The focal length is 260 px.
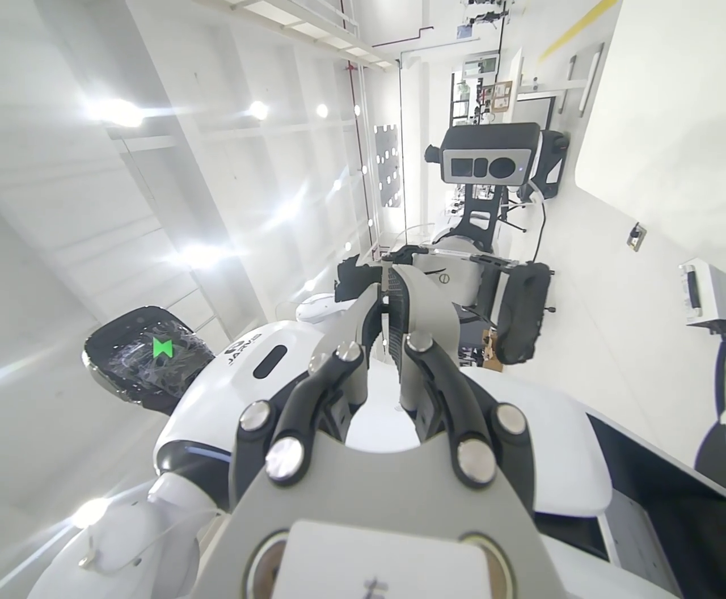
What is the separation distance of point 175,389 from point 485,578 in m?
0.637

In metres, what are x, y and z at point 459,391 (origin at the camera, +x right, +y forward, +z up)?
(0.021, 0.071, -0.032)

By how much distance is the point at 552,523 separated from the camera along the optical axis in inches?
10.81

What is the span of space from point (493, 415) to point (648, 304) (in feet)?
5.839

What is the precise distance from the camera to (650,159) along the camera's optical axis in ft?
1.102

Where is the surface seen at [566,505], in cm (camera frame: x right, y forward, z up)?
(18.7, 25.9, -23.1)

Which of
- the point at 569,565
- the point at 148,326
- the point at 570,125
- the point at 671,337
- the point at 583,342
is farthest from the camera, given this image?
the point at 570,125

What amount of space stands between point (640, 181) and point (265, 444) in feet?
1.676

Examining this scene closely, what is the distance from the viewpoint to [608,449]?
0.427 metres

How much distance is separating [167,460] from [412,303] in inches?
18.70

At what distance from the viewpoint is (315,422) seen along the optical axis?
67 mm

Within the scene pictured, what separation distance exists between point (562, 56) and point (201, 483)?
13.660 ft

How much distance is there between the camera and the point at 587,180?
19.98 inches

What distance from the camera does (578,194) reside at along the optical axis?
2195 millimetres

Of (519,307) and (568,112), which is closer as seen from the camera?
(519,307)

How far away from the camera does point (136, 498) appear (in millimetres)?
322

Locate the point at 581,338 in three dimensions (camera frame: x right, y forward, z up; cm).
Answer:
(147.3, 189.5, -43.6)

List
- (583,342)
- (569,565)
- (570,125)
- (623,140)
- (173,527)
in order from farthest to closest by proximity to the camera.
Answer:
(570,125)
(583,342)
(623,140)
(173,527)
(569,565)

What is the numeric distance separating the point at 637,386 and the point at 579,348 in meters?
0.617

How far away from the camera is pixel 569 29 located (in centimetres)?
253.9

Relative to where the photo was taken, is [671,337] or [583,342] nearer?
[671,337]

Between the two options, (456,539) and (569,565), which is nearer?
(456,539)

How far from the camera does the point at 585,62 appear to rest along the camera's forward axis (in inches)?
86.63
